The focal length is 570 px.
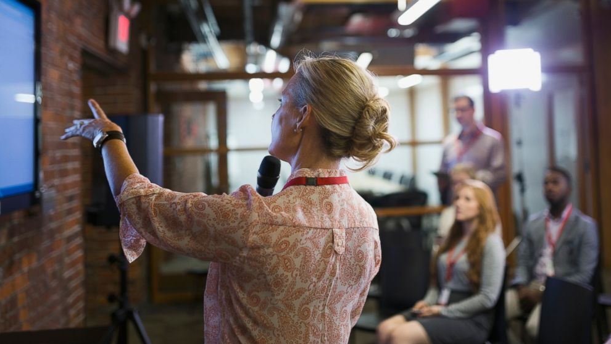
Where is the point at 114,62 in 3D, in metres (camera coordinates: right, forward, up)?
(-1.38, 4.13, 0.79)

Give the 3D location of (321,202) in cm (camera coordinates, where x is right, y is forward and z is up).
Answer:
(3, 119, -6)

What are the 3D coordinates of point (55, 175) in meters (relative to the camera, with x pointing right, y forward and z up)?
(-1.21, 2.75, -0.01)

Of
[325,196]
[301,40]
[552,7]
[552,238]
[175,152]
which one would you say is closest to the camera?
[325,196]

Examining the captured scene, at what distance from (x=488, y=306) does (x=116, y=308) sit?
313cm

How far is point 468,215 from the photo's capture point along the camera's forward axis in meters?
3.08

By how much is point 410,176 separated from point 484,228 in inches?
94.9

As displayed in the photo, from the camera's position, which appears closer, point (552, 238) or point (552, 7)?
point (552, 238)

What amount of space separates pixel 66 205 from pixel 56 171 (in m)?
0.25

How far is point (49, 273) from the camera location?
2662mm

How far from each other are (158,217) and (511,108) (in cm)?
530

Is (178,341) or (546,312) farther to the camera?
(178,341)

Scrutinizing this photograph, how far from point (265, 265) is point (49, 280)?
1.93 metres

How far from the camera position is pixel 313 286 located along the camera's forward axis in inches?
45.9

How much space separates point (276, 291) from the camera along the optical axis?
1142 millimetres

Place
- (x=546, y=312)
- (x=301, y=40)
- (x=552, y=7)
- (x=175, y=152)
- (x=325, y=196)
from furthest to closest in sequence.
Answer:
1. (x=301, y=40)
2. (x=552, y=7)
3. (x=175, y=152)
4. (x=546, y=312)
5. (x=325, y=196)

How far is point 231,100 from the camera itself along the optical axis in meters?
5.17

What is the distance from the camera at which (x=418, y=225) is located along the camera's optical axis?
17.7 ft

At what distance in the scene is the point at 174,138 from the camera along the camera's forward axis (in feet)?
16.8

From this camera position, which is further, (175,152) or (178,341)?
(175,152)

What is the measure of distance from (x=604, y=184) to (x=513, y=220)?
100cm

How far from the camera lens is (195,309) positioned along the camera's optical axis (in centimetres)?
498

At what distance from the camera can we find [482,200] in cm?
311
